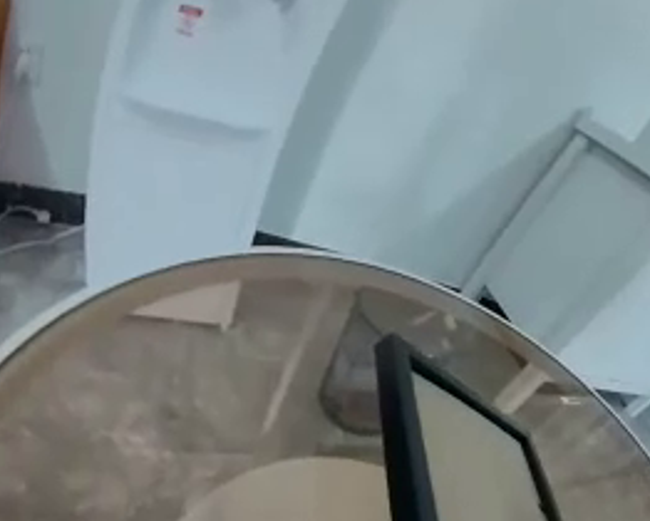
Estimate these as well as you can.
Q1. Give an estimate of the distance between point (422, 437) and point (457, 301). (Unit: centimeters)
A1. 29.0 cm

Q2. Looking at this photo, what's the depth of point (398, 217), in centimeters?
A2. 113.5 cm

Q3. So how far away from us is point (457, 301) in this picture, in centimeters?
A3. 39.7 cm

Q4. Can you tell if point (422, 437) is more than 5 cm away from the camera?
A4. yes

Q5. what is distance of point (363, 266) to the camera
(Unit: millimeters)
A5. 373 mm

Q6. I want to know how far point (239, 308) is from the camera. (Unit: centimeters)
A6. 32.9 cm

